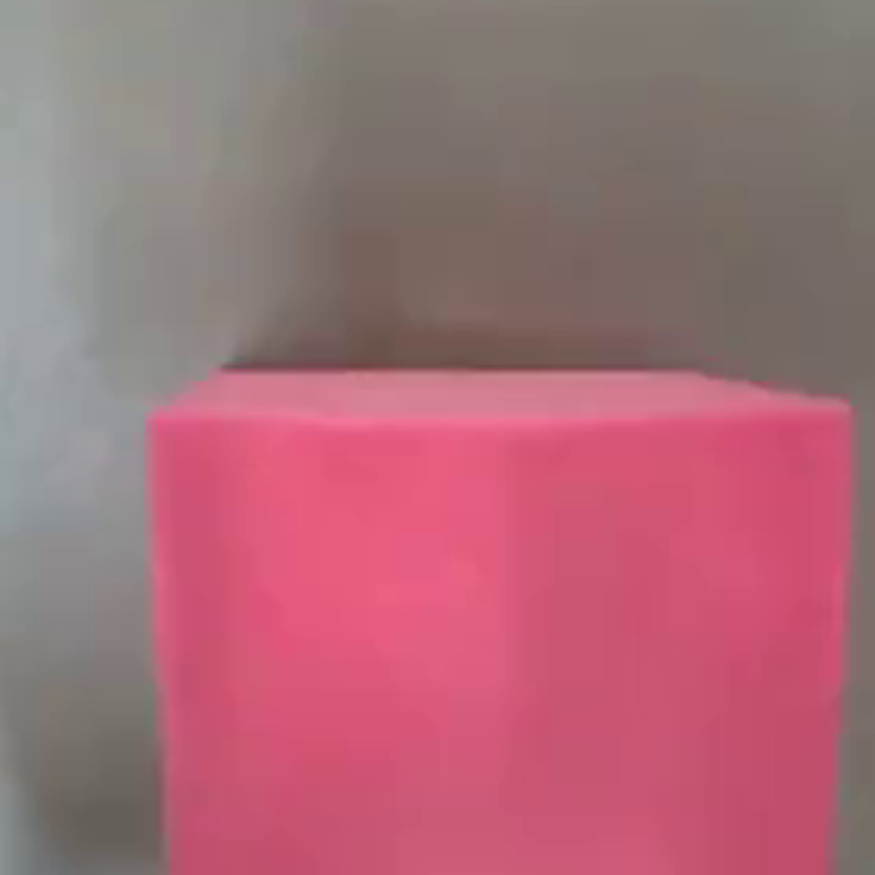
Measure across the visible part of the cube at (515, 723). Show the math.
Real size ≈ 5.9 cm
Edge pixels: (165, 723), (835, 723)
Apparent size = 835 - 165 = 670 px
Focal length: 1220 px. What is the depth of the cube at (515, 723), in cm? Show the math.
Depth = focal length · real size / apparent size = 1220 · 5.9 / 670 = 10.7 cm
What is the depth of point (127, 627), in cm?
15.7
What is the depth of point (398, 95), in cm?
15.3
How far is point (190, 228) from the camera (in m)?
0.15
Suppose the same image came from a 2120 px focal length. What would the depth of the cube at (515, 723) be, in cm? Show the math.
Depth = focal length · real size / apparent size = 2120 · 5.9 / 670 = 18.7 cm
